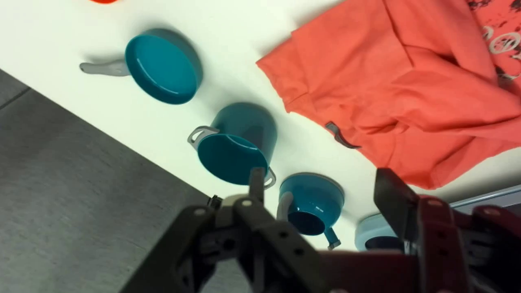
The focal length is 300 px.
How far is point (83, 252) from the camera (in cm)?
75.2
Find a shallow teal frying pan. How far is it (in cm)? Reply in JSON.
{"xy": [162, 69], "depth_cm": 46.7}
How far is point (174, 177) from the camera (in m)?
0.964
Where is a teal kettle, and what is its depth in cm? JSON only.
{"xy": [321, 195], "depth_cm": 53.5}
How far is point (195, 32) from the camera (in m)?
0.409
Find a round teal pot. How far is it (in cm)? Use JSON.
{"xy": [250, 122], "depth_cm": 45.1}
